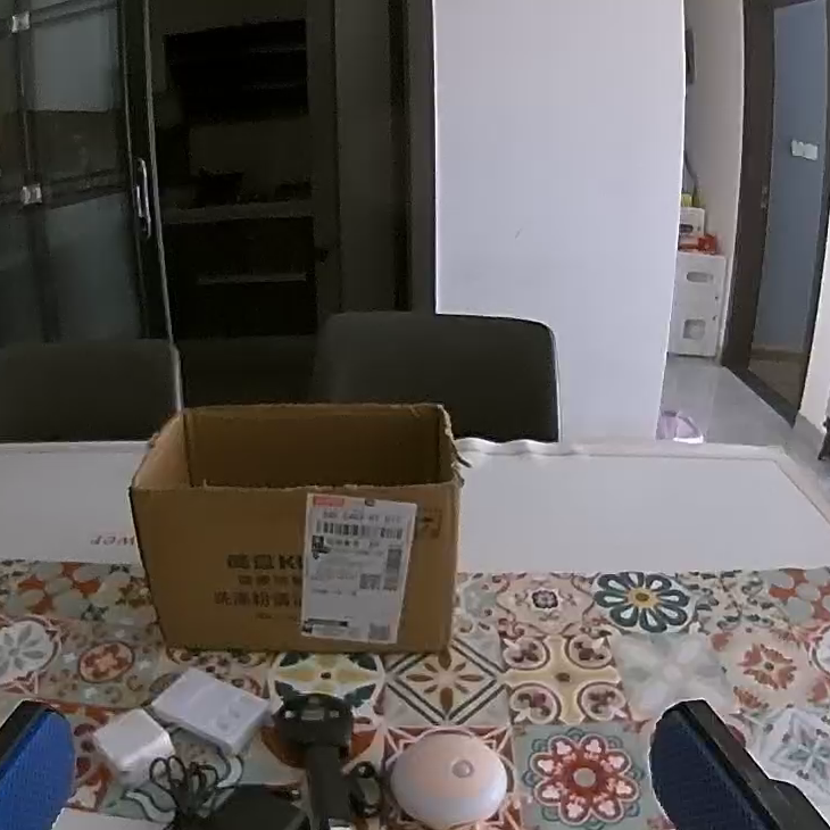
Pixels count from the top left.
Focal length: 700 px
- Does the cardboard box located at 284,526 measure less than 10 centimetres from side to side?
(a) Yes
(b) No
- b
